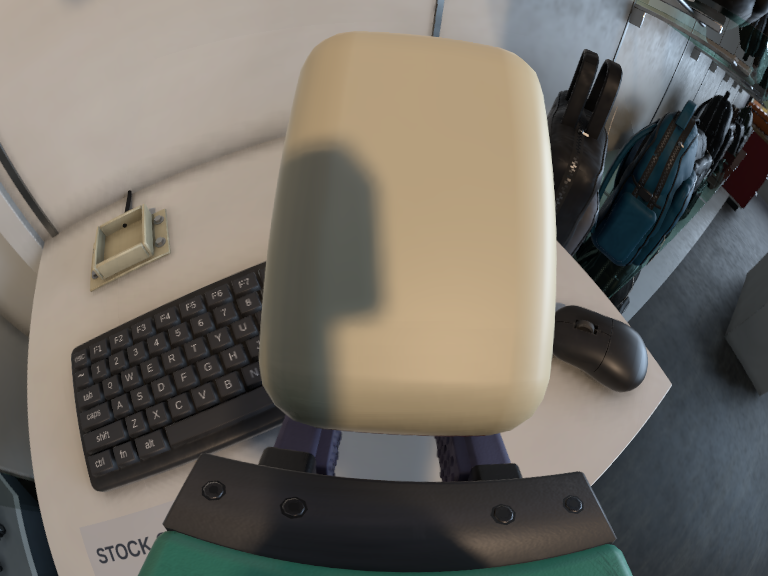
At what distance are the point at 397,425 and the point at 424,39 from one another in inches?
2.89

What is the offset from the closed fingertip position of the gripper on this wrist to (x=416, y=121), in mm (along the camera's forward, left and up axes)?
(-114, -2, 45)

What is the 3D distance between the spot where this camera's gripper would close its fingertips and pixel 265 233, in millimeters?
217

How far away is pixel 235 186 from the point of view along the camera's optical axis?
371 mm

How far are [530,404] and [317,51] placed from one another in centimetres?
7.9

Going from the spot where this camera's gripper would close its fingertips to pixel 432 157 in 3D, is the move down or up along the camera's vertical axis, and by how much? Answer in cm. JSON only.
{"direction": "up", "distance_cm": 3.8}

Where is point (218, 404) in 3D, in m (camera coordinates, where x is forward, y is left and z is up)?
(0.217, 0.120, -0.085)

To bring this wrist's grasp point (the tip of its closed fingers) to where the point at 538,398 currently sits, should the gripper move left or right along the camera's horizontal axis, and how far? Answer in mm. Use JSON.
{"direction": "right", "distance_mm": 24}

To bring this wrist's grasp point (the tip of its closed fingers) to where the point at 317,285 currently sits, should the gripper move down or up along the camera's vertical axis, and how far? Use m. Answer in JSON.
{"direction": "up", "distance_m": 0.017}

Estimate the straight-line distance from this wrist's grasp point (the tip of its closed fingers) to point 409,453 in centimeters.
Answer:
11.6

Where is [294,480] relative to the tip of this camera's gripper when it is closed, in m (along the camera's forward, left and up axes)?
(-0.113, 0.020, -0.019)

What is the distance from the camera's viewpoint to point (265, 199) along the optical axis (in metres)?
0.36

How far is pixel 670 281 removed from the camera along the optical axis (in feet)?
4.86

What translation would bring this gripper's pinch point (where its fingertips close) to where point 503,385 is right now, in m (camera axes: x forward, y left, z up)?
(-0.117, -0.016, 0.001)

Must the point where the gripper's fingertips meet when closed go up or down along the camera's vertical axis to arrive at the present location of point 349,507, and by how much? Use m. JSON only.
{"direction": "down", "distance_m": 0.021}

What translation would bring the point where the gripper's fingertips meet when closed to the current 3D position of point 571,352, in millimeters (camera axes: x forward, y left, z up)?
(82, -153, -37)

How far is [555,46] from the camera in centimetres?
51.5

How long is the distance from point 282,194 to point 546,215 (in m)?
0.05

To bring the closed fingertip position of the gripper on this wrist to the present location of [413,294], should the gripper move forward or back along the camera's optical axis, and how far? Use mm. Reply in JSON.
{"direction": "back", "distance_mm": 116}

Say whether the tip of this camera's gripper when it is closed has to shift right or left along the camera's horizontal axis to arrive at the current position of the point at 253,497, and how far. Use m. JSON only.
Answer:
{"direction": "left", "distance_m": 0.026}
